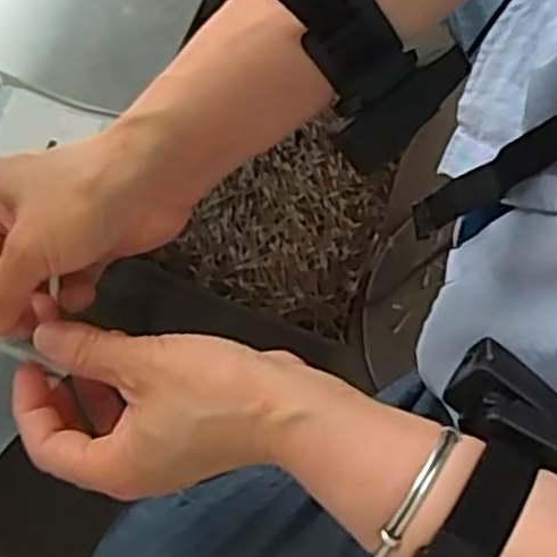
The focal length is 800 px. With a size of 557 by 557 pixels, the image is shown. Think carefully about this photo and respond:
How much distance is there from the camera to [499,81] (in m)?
0.483

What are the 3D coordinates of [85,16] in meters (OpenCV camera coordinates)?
(-0.132, -0.180, 0.530)

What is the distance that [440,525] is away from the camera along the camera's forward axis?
310 mm

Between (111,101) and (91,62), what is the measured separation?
0.102ft

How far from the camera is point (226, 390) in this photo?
1.094 ft

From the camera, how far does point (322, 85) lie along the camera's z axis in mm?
348

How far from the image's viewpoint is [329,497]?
0.326m

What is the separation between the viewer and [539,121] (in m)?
0.414

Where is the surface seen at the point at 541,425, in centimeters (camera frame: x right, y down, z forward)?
(10.7, 5.9, 33.7)

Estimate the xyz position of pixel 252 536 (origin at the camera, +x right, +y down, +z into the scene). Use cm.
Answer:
(-1.5, 14.3, 47.0)

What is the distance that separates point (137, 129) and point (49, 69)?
0.732ft

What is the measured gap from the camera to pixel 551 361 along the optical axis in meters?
0.389

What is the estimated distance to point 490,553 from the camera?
11.91 inches

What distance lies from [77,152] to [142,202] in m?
0.035

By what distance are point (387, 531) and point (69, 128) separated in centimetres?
33.1

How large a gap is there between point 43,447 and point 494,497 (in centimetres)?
18.9

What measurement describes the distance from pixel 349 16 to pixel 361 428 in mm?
169

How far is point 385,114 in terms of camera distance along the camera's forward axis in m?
0.372
